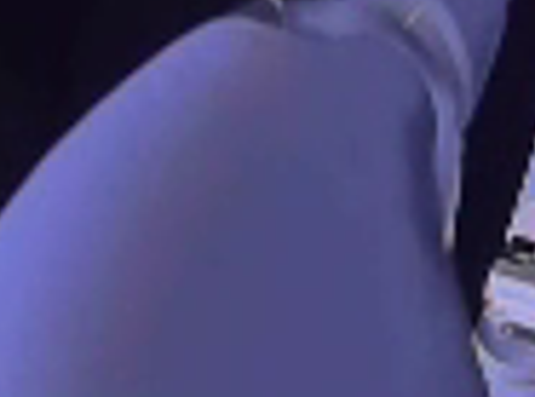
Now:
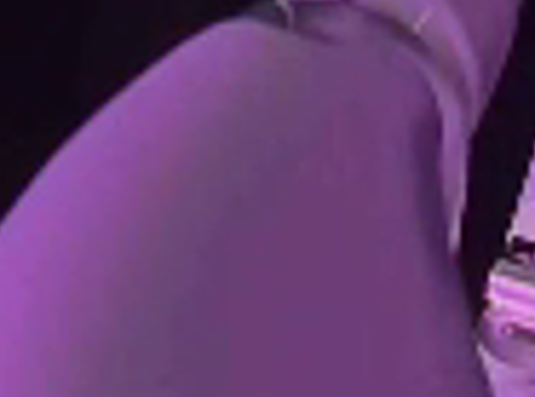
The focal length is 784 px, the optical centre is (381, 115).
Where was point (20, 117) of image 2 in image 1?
[52, 65]
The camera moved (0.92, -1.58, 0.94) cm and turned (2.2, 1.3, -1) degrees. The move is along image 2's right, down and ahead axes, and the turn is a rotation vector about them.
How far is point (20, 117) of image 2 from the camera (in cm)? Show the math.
In image 1: (52, 65)
Lens distortion: too large to triangulate
Depth by eye ≈ 60.3 cm
